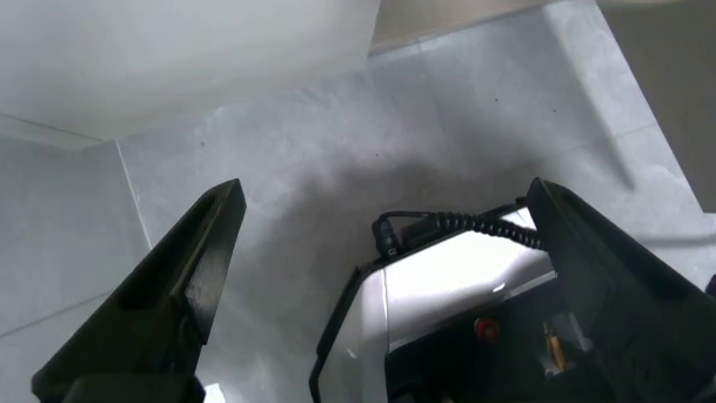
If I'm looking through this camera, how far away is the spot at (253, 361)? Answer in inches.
Roughly 26.5 in.
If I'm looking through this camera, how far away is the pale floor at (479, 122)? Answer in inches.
Roughly 27.1 in.
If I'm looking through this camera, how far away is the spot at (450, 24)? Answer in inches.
Roughly 21.8 in.
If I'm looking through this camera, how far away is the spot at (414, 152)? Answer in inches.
Roughly 26.7 in.
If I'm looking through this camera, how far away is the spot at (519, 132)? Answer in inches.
Roughly 27.3 in.
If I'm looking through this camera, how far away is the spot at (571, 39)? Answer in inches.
Roughly 27.6 in.
